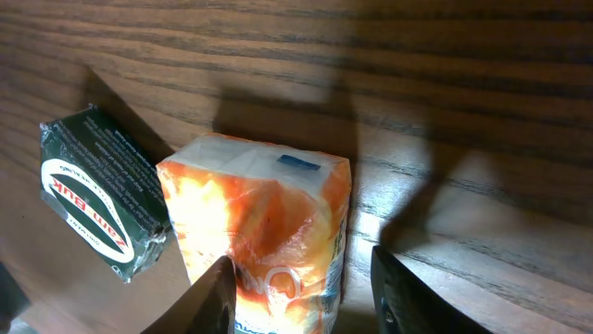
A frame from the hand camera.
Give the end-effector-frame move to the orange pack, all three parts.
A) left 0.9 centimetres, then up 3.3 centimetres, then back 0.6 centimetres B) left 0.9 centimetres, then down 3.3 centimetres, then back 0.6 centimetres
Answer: A)
